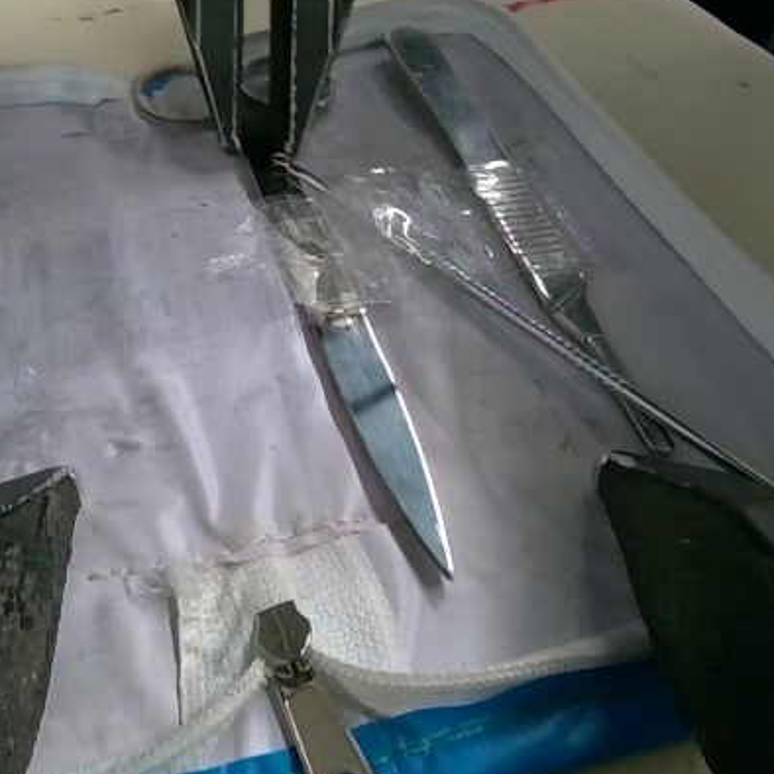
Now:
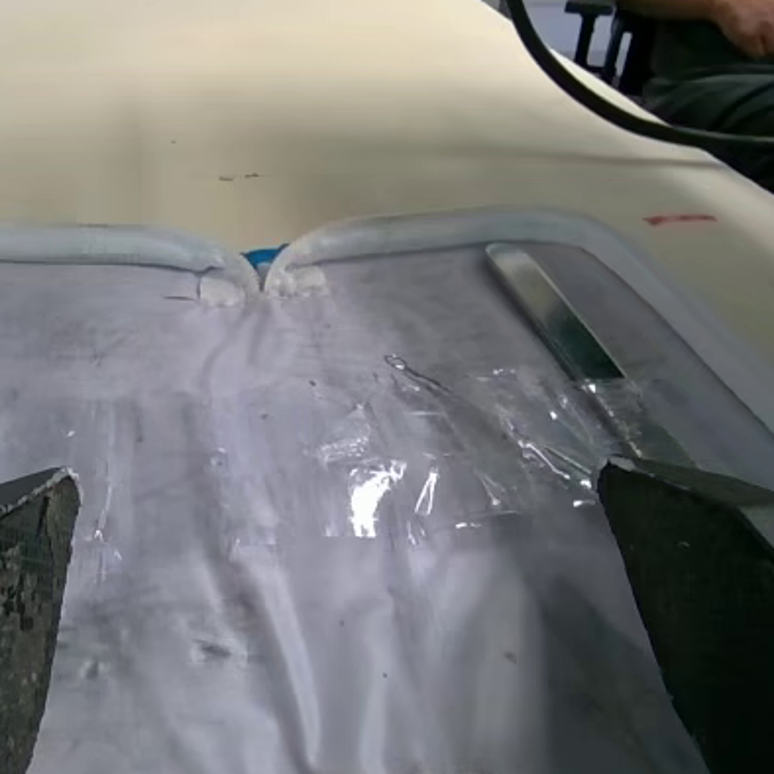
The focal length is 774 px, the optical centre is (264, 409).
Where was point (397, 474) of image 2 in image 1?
[282, 277]
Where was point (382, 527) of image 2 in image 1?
[268, 324]
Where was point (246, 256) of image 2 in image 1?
[140, 85]
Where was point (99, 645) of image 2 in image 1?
[22, 448]
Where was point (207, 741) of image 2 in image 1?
[122, 515]
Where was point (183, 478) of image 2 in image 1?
[87, 302]
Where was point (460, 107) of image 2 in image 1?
out of view
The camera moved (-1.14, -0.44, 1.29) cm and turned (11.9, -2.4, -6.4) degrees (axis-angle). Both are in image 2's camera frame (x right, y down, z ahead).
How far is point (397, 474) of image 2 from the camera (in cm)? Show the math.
Match in image 1: (282, 277)
Lens distortion: small
With the camera's turn undone = (282, 277) rotated by (-11.9, 2.4, 6.4) degrees = (320, 443)
Parallax in x = 320 - 397 = -77 px
Pixels from centre = 320 - 264 = 56 px
Depth = (focal length × move right - pixels from centre × move ahead) / parallax = (774 × (-1.14) - 56 × 1.29) / (-77) = (-882.36 - 72.24) / (-77) = -954.6 / (-77) = 12.4 cm
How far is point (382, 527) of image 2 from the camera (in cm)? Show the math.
Match in image 1: (268, 324)
Lens distortion: small
With the camera's turn undone = (268, 324) rotated by (-11.9, 2.4, 6.4) degrees = (301, 488)
Parallax in x = 301 - 382 = -81 px
Pixels from centre = 301 - 264 = 37 px
Depth = (focal length × move right - pixels from centre × move ahead) / parallax = (774 × (-1.14) - 37 × 1.29) / (-81) = (-882.36 - 47.73) / (-81) = -930.09 / (-81) = 11.5 cm
